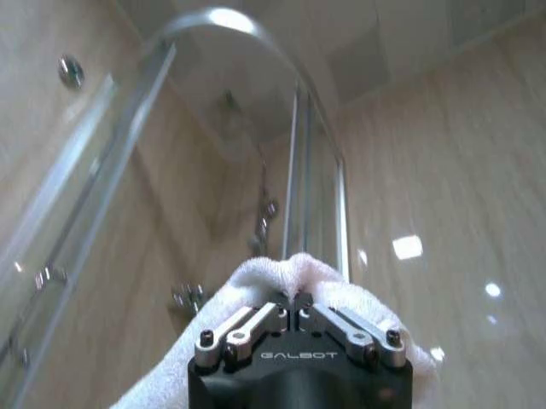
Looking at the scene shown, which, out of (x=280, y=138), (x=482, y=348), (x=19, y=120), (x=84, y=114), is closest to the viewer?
(x=482, y=348)

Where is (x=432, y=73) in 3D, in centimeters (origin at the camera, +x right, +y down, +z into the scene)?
(72.6, -47.7, 129.1)

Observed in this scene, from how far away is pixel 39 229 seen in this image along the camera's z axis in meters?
0.880

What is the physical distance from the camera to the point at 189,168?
4.884 feet

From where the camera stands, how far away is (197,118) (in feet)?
5.157

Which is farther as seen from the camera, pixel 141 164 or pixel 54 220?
pixel 141 164

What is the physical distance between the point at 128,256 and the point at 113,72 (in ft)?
1.923

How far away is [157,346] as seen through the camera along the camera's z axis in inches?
45.89

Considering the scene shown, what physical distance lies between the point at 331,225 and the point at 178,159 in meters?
0.824

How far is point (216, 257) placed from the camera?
1.437m

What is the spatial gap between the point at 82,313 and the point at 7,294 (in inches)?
8.32

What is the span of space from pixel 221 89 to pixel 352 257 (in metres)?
0.913

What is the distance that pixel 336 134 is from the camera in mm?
1439

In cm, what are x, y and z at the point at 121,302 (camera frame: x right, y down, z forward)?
(-60.5, 27.0, 107.6)

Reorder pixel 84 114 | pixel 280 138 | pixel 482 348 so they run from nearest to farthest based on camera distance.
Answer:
pixel 482 348 → pixel 84 114 → pixel 280 138

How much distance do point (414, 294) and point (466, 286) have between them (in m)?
0.144

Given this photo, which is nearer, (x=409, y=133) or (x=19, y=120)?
(x=19, y=120)

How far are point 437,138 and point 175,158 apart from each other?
1.207m

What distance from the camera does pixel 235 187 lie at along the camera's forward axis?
5.308 feet

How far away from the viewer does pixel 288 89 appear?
4.589 feet

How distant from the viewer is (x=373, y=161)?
1250 mm

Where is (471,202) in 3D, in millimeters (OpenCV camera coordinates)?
(674, -19, 957)

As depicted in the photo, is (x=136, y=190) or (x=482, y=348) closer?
(x=482, y=348)
